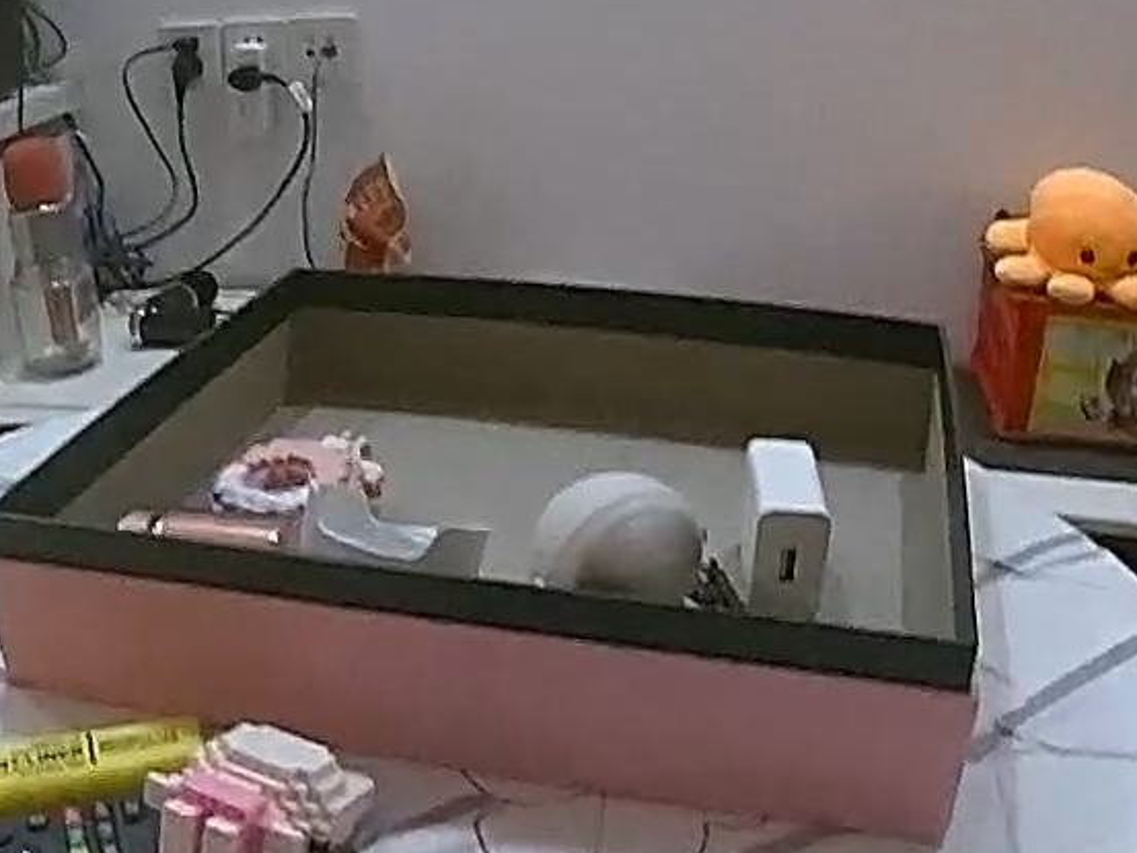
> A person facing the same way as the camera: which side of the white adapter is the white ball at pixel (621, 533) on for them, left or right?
left
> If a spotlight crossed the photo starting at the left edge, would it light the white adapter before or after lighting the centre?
after
